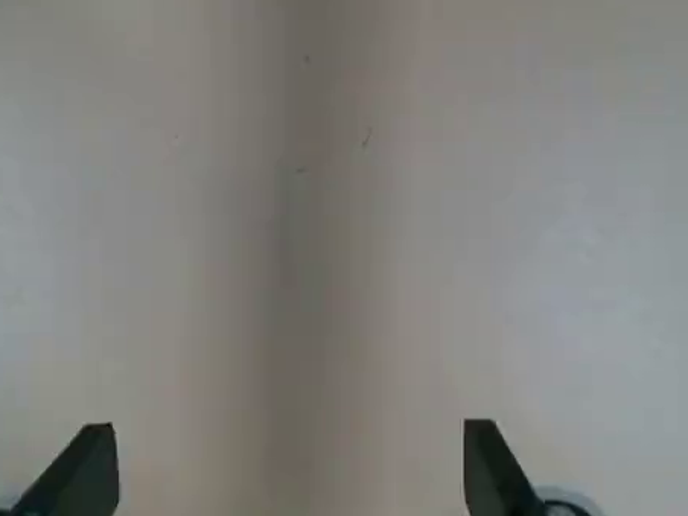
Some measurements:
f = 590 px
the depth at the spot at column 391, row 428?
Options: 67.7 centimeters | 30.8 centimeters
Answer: 67.7 centimeters
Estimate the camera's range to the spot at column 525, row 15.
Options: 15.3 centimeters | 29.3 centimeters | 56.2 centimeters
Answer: 56.2 centimeters
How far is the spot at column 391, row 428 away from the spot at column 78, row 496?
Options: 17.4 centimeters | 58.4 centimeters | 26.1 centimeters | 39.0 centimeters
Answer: 58.4 centimeters
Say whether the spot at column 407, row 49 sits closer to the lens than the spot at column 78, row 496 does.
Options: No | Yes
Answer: No
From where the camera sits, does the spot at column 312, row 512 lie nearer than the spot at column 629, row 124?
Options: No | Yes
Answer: No
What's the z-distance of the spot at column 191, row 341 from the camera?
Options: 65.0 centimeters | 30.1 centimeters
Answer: 65.0 centimeters
